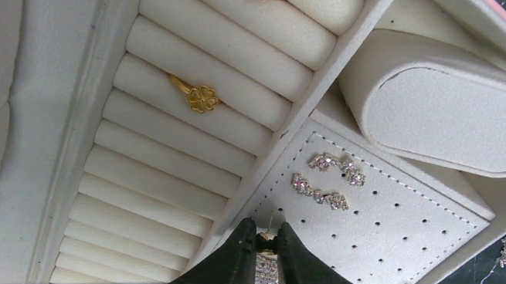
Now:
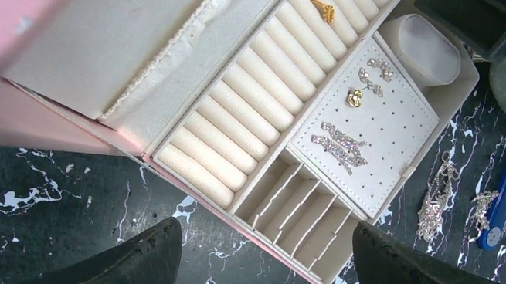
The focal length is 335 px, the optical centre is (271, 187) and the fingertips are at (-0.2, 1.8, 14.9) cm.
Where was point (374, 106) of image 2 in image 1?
[333, 220]
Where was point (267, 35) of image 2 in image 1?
[95, 180]
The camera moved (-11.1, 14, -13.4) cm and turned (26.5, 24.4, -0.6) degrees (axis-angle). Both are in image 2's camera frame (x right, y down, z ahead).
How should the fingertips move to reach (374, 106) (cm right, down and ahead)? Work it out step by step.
In image 1: (333, 220)
Lens distortion: small
With the camera's turn undone = (333, 220) rotated by (-26.5, -24.4, 0.6) degrees = (182, 402)
Parallax in y = 402 - 106 = 296 px
Pixels from centre = 402 - 187 = 215 px
Depth = (focal length * move down - pixels from centre * move ahead) / parallax = (335 * 14 - 215 * (-13.4)) / 296 = (4690 - (-2881)) / 296 = 7571 / 296 = 25.6 cm
Right of the camera = (x - centre x) * depth / focal length = (374 - 271) * 25.6 / 335 = 7.9 cm
Down from the camera = (y - centre y) * depth / focal length = (106 - 187) * 25.6 / 335 = -6.2 cm
Offset = (right, down, depth) - fingertips = (7.9, -6.2, 25.6) - (-0.2, 1.8, 14.9) = (8.1, -8.0, 10.7) cm
Between the fingers? no
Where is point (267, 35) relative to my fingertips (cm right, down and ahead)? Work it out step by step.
In image 1: (95, 180)
Lens distortion: small
With the camera's turn undone = (95, 180) rotated by (-26.5, -24.4, 0.6) degrees = (-213, 383)
Parallax in x = -213 - 267 = -480 px
Pixels from centre = -213 - 271 = -484 px
Depth = (focal length * move right - pixels from centre * move ahead) / parallax = (335 * (-11.1) - (-484) * (-13.4)) / (-480) = (-3718.5 - 6485.6) / (-480) = -10204.1 / (-480) = 21.3 cm
Right of the camera = (x - centre x) * depth / focal length = (267 - 271) * 21.3 / 335 = -0.3 cm
Down from the camera = (y - centre y) * depth / focal length = (35 - 187) * 21.3 / 335 = -9.7 cm
Offset = (right, down, depth) - fingertips = (-0.3, -9.7, 21.3) - (-0.2, 1.8, 14.9) = (-0.1, -11.5, 6.4) cm
Between the fingers? no
